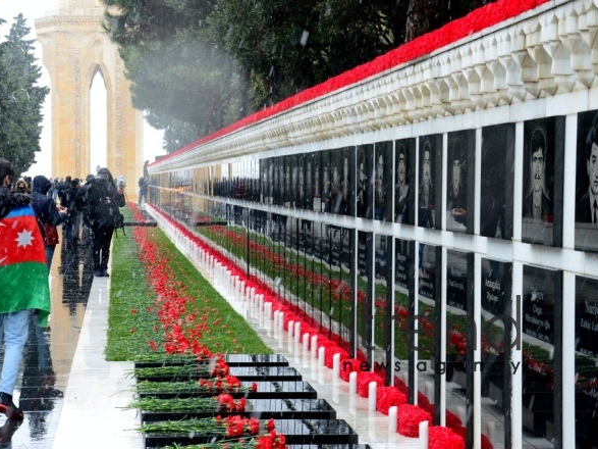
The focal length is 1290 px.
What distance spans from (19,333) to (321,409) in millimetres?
2268

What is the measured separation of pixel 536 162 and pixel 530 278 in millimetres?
620

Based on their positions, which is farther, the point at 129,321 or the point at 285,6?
the point at 285,6

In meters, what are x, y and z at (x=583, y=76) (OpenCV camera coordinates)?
(1.33, -0.70, 6.06)

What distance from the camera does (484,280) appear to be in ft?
25.4

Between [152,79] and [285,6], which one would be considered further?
[152,79]

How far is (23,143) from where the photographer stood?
222 ft

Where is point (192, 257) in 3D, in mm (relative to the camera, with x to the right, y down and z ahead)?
(-2384, 738, 28738)

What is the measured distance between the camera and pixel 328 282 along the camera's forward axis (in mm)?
13228

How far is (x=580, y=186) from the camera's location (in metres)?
6.12

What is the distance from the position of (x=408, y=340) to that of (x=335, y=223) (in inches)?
140

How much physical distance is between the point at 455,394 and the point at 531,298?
170 cm

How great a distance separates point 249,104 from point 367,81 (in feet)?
101

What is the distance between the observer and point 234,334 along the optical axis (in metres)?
14.0

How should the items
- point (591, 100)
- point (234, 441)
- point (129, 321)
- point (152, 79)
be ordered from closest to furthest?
point (591, 100) → point (234, 441) → point (129, 321) → point (152, 79)

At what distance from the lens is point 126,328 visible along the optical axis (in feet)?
47.5

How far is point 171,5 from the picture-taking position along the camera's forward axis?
126ft

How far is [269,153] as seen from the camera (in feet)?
60.0

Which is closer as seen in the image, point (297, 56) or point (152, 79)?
point (297, 56)

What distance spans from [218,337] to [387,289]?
3.78 meters

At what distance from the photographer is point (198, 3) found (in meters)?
37.2

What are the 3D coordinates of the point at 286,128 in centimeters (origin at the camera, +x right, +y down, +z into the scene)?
(-15, -118, 1579)

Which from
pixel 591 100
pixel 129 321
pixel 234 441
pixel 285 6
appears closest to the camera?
pixel 591 100
